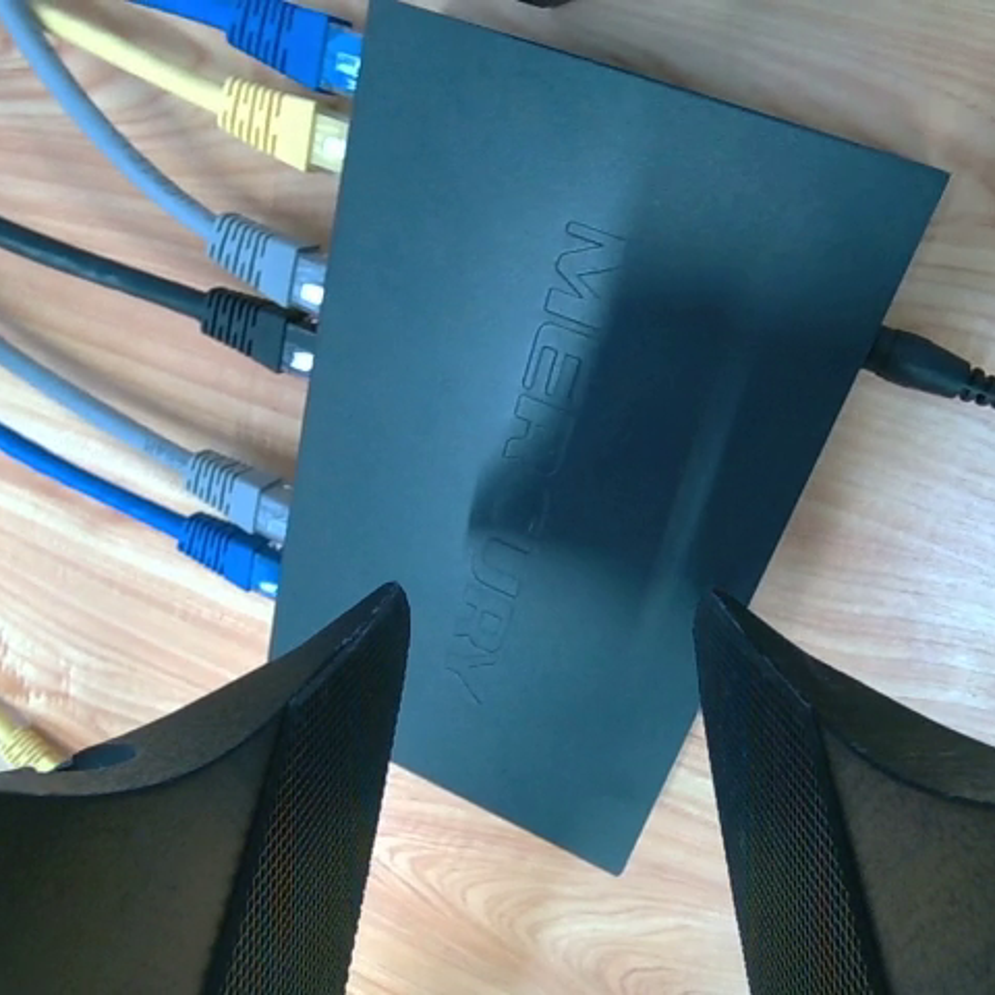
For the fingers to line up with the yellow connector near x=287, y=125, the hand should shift 52 mm to the left.
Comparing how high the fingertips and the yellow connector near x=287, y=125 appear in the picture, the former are lower.
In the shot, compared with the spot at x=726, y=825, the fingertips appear higher.
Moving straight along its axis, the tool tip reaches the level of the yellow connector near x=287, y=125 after 76 mm.
